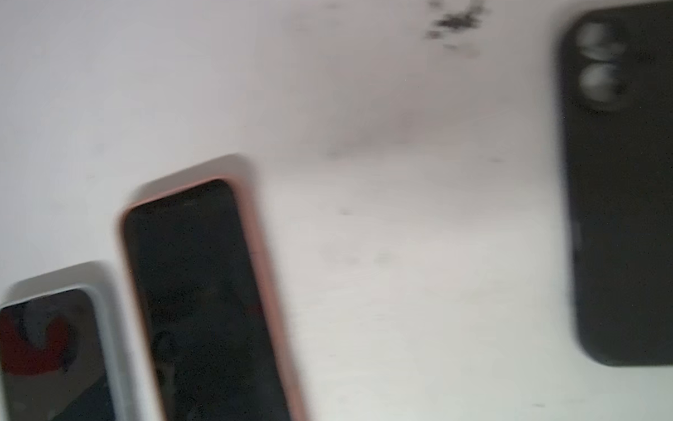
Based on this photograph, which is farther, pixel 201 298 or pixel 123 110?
pixel 123 110

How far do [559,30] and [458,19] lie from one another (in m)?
0.048

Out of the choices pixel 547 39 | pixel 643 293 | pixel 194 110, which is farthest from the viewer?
pixel 194 110

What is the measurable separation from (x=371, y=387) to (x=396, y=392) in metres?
0.013

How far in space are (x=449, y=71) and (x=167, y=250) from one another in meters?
0.167

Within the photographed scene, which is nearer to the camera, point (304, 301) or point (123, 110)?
point (304, 301)

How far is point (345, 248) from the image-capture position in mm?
192

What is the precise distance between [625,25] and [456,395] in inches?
6.95

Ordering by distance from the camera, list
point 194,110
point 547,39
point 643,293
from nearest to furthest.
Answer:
1. point 643,293
2. point 547,39
3. point 194,110

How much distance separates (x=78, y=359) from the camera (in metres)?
0.197

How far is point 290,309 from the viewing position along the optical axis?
0.633 feet

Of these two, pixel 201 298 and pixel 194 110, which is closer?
pixel 201 298

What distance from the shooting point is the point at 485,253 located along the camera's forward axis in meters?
0.183

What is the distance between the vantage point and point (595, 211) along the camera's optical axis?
17.2 centimetres

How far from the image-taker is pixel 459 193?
0.614 feet

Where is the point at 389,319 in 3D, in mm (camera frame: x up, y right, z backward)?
(-52, 26, -186)

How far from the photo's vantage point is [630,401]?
0.169 metres

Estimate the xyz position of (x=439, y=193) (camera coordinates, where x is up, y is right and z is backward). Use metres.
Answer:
(0.007, 0.051, -0.188)

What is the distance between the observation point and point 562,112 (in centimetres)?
18.0

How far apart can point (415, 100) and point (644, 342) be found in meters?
0.147

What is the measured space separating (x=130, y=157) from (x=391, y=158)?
0.146 m

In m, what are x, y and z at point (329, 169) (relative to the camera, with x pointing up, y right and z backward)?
(0.019, -0.004, -0.197)

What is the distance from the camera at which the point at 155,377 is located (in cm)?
19.1
